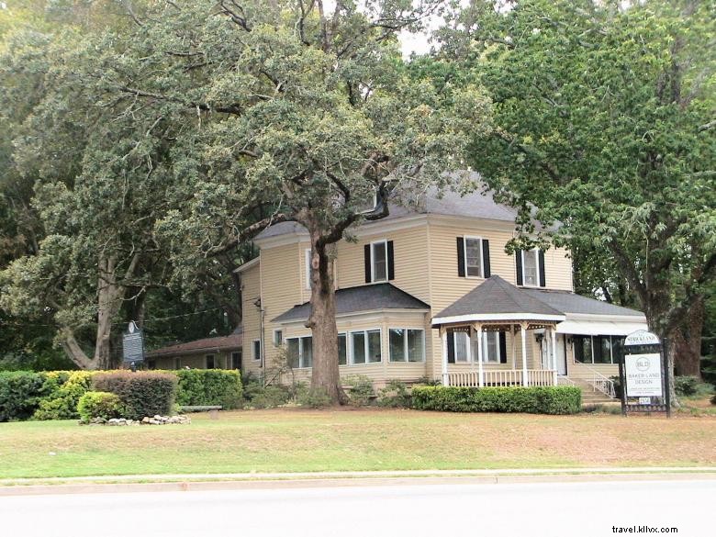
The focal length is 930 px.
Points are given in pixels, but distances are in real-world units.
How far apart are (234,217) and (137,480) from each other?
14.9 metres

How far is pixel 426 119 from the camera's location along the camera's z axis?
94.6ft

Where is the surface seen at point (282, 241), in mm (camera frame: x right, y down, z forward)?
(-3435, -1208, 42094)

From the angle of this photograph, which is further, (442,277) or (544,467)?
(442,277)

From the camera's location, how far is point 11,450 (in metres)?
18.3

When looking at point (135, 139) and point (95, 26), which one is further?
point (95, 26)

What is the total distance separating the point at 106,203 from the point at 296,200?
7.08m

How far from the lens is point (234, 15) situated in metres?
31.7

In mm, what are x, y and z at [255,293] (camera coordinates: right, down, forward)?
(-4891, 1184, 44344)

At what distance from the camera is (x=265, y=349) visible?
42469 mm

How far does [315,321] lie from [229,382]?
399cm

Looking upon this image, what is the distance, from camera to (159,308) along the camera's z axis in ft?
182

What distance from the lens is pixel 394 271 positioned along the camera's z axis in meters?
38.8

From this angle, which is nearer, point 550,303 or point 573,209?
point 573,209

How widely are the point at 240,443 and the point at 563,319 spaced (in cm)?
1679

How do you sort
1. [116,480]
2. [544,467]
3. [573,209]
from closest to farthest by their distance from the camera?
[116,480], [544,467], [573,209]

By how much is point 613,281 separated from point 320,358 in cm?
2881

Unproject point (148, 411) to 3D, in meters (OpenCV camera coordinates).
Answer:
(-5.47, 3.73, 24.19)

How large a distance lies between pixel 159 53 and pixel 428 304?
1425cm

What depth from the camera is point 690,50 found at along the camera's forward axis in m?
29.2

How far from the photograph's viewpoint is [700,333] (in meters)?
49.6

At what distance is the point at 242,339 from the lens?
45.7m

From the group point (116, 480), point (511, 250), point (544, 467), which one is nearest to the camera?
point (116, 480)
